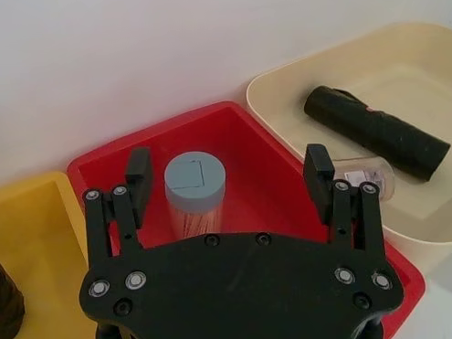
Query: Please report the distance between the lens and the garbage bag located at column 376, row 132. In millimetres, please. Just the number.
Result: 414
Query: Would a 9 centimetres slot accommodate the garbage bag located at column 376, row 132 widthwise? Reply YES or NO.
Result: YES
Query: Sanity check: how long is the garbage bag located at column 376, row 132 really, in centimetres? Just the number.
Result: 17.0
